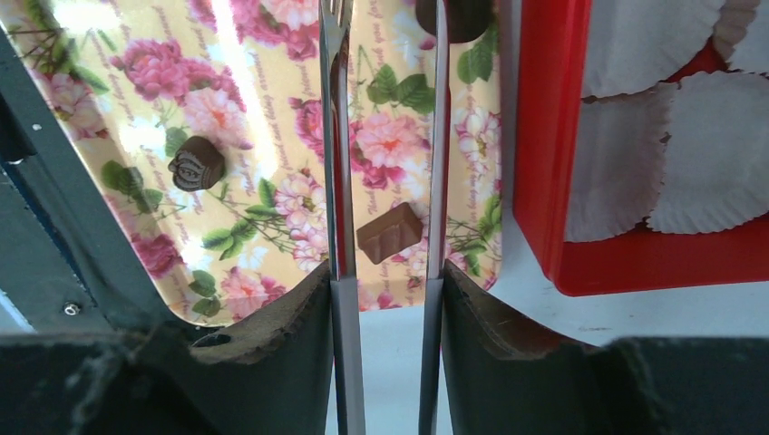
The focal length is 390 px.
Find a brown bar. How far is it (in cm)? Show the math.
Location: (391, 233)
Edge pixels: (362, 250), (417, 218)
Span in pixels = sqrt((417 - 362)**2 + (250 - 218)**2) = 64 px
True span ~ 3.6 cm
Distance = focal length * true span / span in pixels = 390 * 3.6 / 64 = 21.9 cm
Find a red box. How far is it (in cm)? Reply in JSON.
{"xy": [645, 260], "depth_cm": 19.6}
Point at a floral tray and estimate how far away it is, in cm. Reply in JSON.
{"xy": [156, 72], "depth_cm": 19.0}
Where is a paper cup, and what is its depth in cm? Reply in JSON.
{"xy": [714, 195], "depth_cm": 21.2}
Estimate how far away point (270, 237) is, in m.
0.239
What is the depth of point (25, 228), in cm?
23.5
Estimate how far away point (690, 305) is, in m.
0.268
